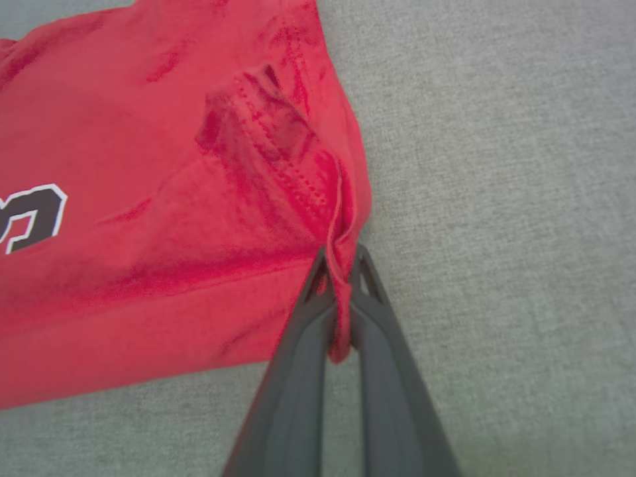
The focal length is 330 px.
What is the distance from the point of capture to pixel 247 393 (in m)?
0.125

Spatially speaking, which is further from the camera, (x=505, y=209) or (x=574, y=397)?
(x=505, y=209)

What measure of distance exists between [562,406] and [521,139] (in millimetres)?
102

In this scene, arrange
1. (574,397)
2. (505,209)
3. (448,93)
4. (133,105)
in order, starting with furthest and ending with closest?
(133,105) → (448,93) → (505,209) → (574,397)

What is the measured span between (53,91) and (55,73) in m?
0.015

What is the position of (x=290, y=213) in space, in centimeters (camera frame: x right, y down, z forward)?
(-1.1, -1.0, 13.4)

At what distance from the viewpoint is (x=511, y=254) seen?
116 millimetres

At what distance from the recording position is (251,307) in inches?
5.08

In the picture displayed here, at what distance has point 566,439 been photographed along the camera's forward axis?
0.318ft

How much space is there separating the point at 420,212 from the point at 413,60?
0.260ft

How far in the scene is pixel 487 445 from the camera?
0.102 m

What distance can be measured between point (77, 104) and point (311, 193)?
0.495 ft

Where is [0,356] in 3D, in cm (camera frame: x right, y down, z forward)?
(-13.8, 5.1, 14.6)

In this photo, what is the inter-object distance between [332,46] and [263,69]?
0.038 meters

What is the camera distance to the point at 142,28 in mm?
195

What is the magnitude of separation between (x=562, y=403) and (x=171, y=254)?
0.507 feet

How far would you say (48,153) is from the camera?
178mm

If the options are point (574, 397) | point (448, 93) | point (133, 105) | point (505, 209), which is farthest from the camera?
point (133, 105)

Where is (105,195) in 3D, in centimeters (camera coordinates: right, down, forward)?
(-10.1, -2.1, 16.0)

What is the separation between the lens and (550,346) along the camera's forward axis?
105 mm

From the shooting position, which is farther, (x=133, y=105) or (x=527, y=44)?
(x=133, y=105)

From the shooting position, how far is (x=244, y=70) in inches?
6.40
